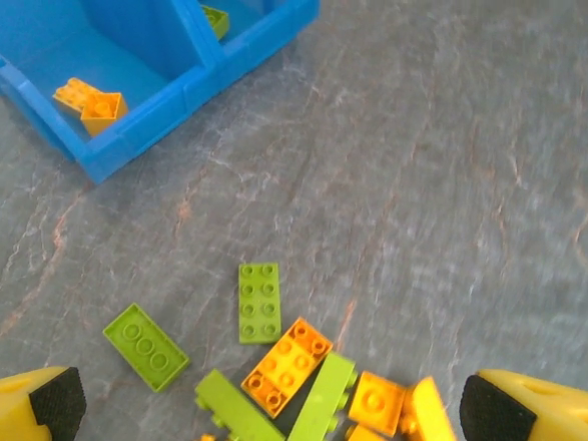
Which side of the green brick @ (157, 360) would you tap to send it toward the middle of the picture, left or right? left
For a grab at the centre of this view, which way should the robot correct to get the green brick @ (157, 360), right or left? left
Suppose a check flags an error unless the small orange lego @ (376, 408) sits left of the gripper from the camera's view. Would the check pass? no
